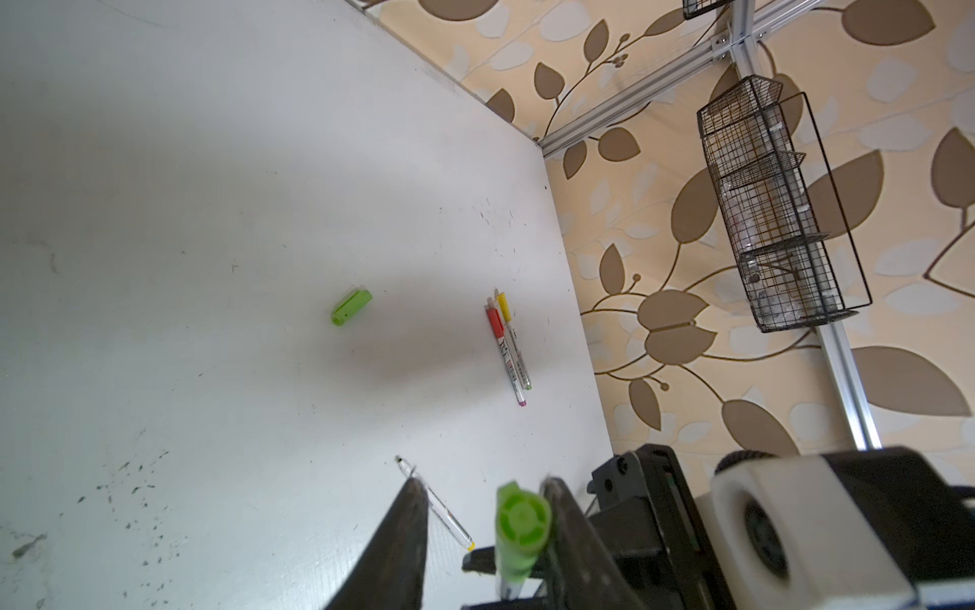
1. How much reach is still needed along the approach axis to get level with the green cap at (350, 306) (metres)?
The approach depth from the fingertips to the green cap at (350, 306) is about 0.202 m.
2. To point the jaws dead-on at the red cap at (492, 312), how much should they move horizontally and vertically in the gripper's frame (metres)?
In gripper coordinates, pointing the fingers straight at the red cap at (492, 312) calls for a shift of 0.009 m right and 0.135 m down.
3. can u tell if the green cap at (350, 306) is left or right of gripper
With respect to the fingers, the green cap at (350, 306) is located on the left.
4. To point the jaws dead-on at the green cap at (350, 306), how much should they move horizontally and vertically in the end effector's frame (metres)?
The in-plane displacement from the gripper axis to the green cap at (350, 306) amounts to 0.119 m left and 0.048 m down.
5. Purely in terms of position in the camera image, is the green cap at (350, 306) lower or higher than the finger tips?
In the camera image, the green cap at (350, 306) appears higher than the finger tips.
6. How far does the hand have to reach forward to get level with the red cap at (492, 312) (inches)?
The remaining forward travel before the fingers are even with the red cap at (492, 312) is 13.9 in.
